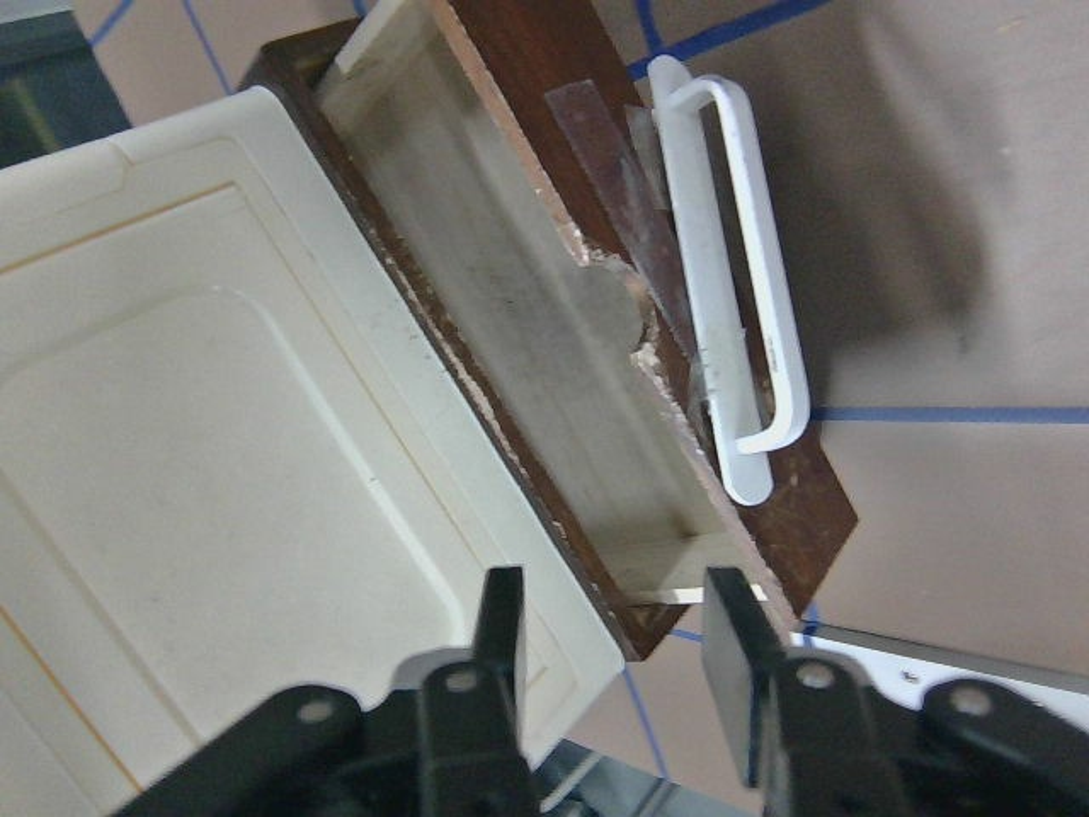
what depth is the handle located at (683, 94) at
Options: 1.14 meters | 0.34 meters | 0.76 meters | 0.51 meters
0.34 meters
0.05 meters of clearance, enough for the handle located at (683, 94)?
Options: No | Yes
Yes
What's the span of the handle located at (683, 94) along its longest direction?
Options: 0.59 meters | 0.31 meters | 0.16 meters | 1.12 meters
0.16 meters
